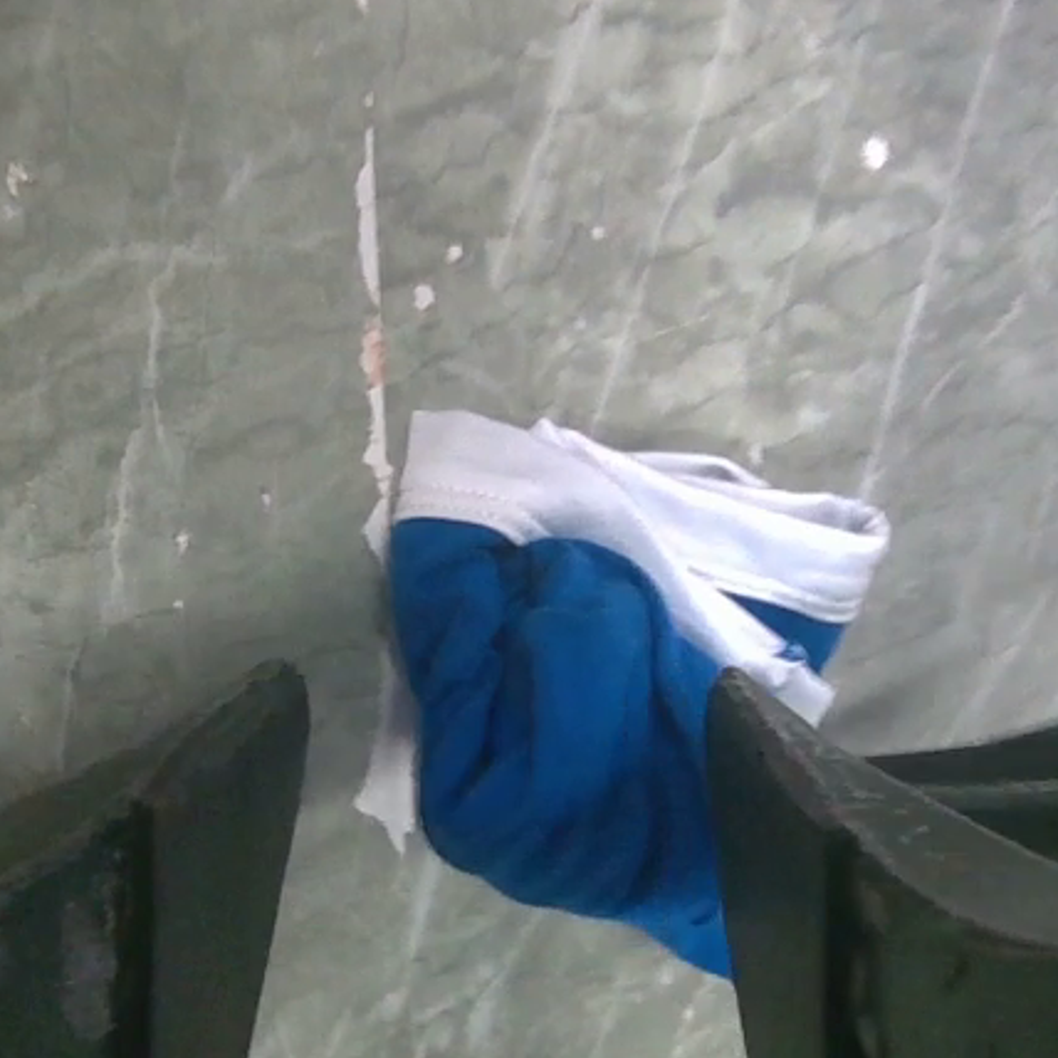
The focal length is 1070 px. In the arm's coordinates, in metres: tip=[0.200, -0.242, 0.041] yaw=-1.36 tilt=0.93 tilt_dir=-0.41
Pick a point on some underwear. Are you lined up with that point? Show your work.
Underwear: pixel (579, 698)
Spot straight below the gripper: (502, 680)
Error right in the picture: about 0.007 m
Error up in the picture: about -0.001 m
Picture right, in the arm's axes = (cos(yaw), sin(yaw)) = (cos(-1.36), sin(-1.36)) = (0.209, -0.978)
Picture up, in the arm's axes = (-sin(yaw), cos(yaw)) = (0.978, 0.209)
Move = error right * picture right + error up * picture up = 0.007 * (0.209, -0.978) + (-0.001) * (0.978, 0.209) = (0.000, -0.007) m
New position = tip + move = (0.200, -0.242) + (0.000, -0.007) = (0.200, -0.249) m
Distance to move = sqrt(0.000^2 + (-0.007)^2) = 0.007 m
Lined up (within 0.02 m)? 0.007 < 0.02, so yes
